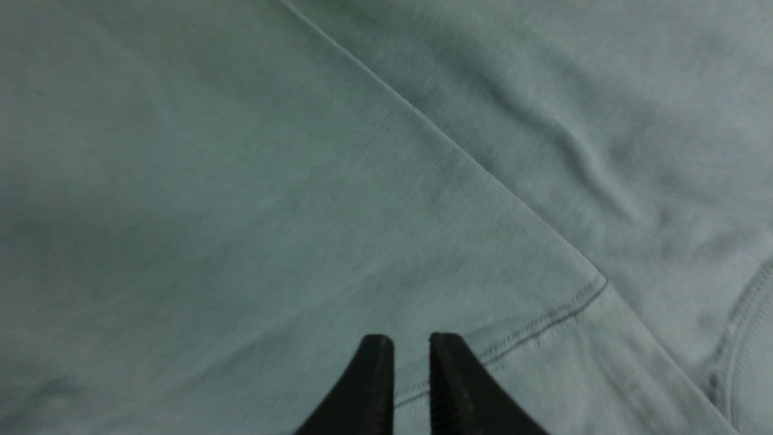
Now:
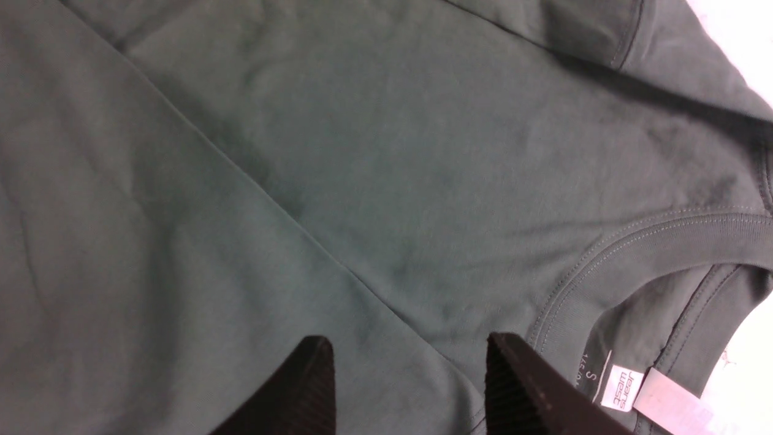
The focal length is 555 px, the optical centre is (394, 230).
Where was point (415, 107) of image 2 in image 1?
out of view
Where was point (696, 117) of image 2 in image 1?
out of view
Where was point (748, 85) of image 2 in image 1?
out of view
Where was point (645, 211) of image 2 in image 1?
out of view
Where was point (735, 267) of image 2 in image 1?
out of view
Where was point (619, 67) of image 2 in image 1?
out of view
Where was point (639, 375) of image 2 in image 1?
out of view
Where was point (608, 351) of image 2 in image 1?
out of view
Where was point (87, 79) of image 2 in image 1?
out of view
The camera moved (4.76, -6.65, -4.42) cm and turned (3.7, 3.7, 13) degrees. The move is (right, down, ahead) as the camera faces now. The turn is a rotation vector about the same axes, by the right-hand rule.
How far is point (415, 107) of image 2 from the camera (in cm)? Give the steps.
Same point in image 1: out of view, so can't triangulate
Estimated depth ≈ 27.1 cm
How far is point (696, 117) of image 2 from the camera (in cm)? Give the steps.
Same point in image 1: out of view, so can't triangulate
Estimated depth ≈ 28.9 cm
